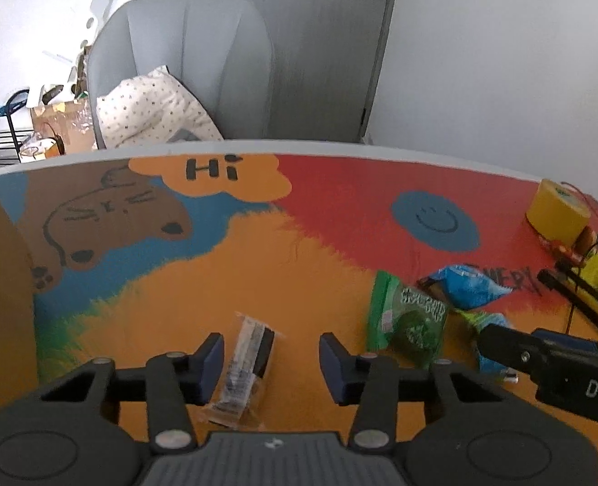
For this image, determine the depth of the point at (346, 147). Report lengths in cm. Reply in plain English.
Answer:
The z-distance from the camera to the point at (346, 147) is 38.9 centimetres.
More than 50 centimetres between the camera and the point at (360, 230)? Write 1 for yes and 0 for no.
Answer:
0
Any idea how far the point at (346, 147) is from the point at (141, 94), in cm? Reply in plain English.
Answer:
Going straight from the point at (346, 147) to the point at (141, 94) covers 53.3 centimetres.
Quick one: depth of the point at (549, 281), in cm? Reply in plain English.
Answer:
The point at (549, 281) has a depth from the camera of 25.1 centimetres.
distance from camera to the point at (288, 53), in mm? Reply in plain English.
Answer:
From where the picture was taken, the point at (288, 53) is about 1550 millimetres away.
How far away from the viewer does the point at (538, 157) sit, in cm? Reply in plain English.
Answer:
In camera coordinates, the point at (538, 157) has a depth of 72.9 centimetres.
